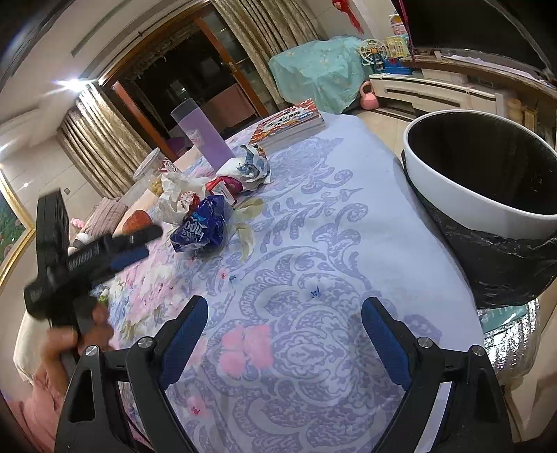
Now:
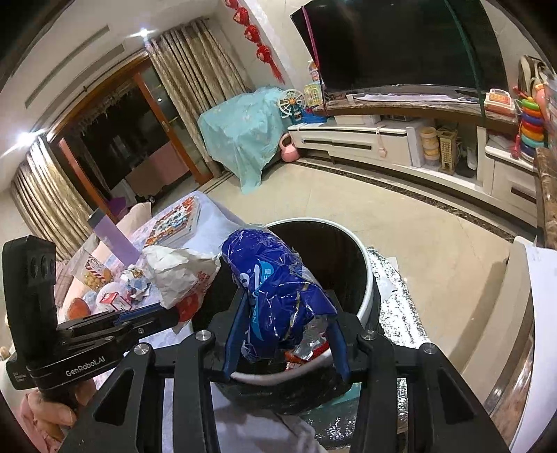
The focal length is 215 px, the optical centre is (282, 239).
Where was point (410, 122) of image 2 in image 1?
[496, 90]
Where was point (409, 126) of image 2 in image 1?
[498, 93]
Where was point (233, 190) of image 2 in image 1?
hidden
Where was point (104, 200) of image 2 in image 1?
[162, 139]
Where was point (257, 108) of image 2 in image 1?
[335, 53]
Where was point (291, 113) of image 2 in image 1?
[373, 62]
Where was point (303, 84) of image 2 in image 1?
[384, 36]
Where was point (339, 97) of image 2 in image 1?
[424, 53]
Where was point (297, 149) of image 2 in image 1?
[377, 98]
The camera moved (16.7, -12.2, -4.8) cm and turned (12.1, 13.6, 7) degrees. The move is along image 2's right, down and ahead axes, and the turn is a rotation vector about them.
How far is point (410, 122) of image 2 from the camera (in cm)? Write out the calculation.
Same point in image 1: (496, 90)
Lens distortion: too large to triangulate
Estimated depth ≈ 82.8 cm
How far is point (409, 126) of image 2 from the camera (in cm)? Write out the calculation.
Same point in image 1: (498, 93)
Lens distortion: too large to triangulate
Estimated depth ≈ 80.7 cm
